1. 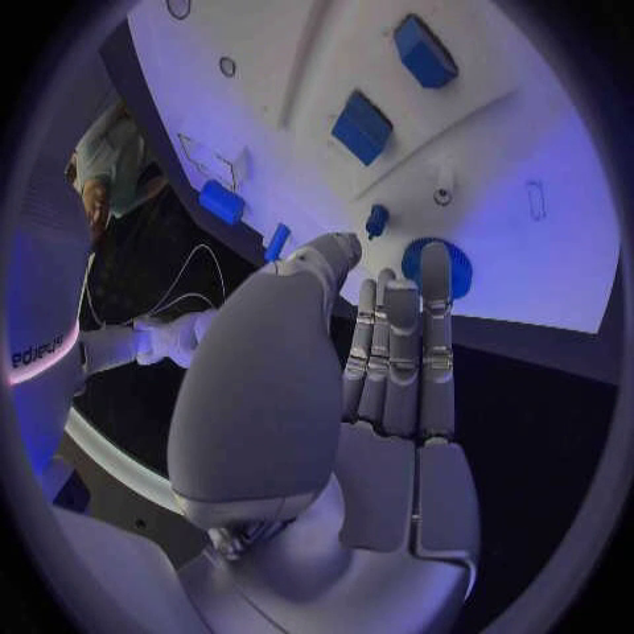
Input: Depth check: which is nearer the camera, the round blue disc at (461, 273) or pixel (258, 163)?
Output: round blue disc at (461, 273)
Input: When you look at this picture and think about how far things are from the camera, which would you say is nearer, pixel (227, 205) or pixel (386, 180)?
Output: pixel (386, 180)
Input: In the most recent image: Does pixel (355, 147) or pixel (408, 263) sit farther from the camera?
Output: pixel (408, 263)
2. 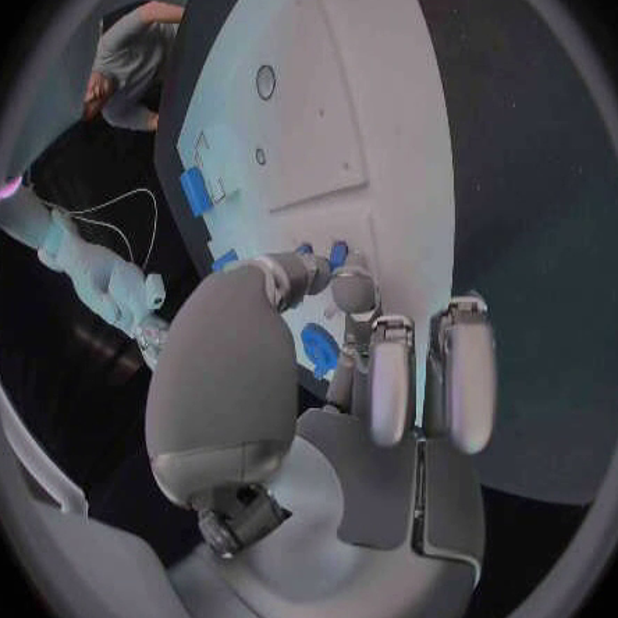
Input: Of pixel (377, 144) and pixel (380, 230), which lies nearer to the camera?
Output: pixel (377, 144)
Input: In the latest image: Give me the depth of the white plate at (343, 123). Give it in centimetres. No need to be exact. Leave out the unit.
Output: 9
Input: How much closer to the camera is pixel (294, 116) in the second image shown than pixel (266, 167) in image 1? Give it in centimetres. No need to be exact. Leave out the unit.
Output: 3
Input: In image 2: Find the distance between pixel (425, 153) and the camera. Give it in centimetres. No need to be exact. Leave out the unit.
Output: 8
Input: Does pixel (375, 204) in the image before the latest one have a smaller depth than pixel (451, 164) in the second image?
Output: No
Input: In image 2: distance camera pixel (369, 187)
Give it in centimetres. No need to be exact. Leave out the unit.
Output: 11
